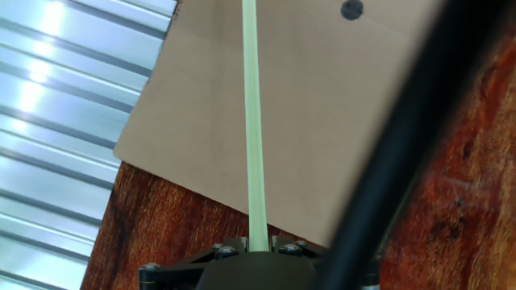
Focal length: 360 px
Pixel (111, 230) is 0.0 inches above the table.
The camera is 14.6 inches above the table.
